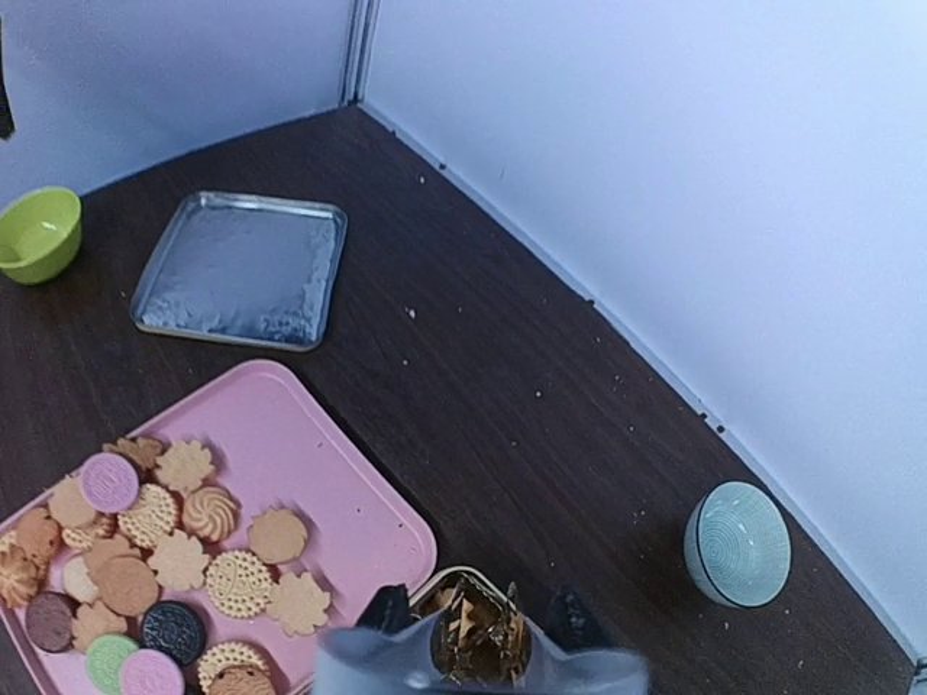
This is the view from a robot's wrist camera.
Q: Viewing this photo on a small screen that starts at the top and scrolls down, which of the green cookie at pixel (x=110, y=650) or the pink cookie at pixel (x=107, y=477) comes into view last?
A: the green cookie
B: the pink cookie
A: A
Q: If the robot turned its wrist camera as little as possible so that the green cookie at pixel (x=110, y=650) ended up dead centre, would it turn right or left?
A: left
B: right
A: A
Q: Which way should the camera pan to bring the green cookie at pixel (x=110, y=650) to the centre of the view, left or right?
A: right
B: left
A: B
